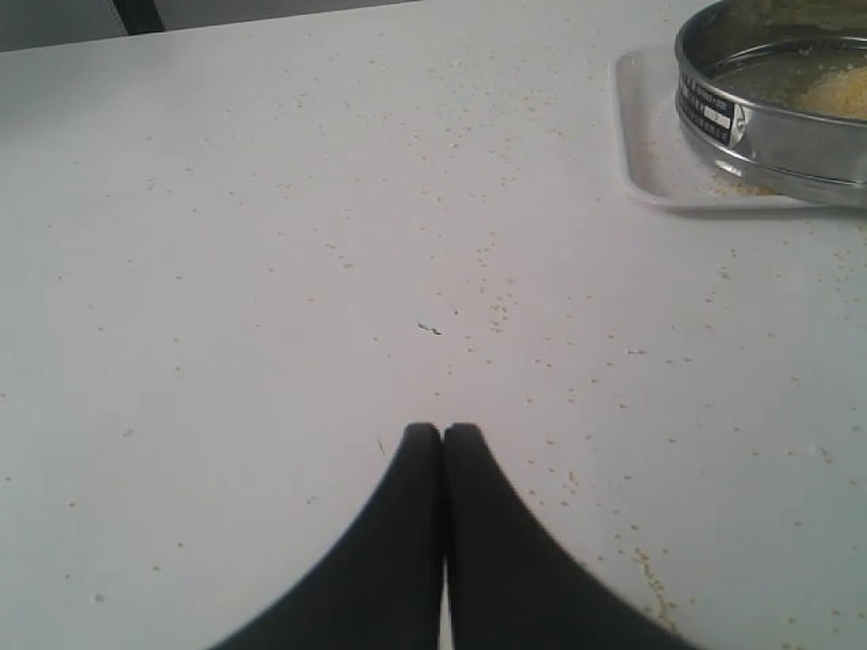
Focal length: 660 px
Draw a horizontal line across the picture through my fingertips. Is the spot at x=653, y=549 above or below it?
Below.

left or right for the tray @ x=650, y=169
Right.

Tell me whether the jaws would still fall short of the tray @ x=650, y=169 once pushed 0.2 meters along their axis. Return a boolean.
True

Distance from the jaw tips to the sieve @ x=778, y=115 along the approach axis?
24.3 centimeters.

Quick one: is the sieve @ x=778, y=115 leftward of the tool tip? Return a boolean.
False

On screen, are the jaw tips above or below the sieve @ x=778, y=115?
Below.

